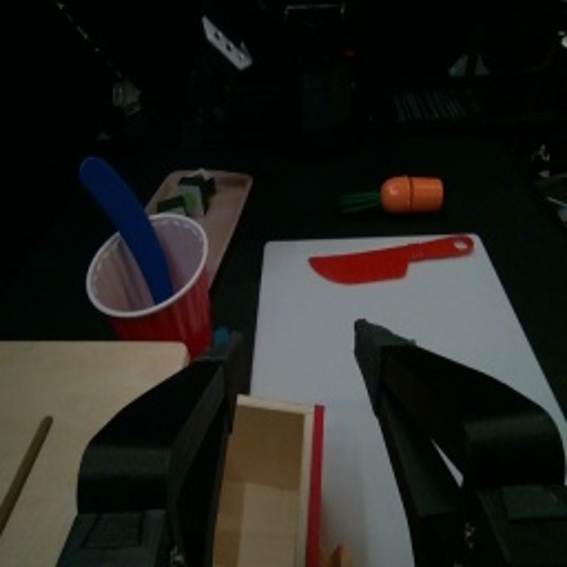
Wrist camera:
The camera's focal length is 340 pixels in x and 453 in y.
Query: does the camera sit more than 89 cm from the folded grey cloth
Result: Folded grey cloth not found
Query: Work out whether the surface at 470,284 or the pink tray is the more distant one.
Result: pink tray
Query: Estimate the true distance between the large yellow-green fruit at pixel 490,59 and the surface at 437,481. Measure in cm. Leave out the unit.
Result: Not visible
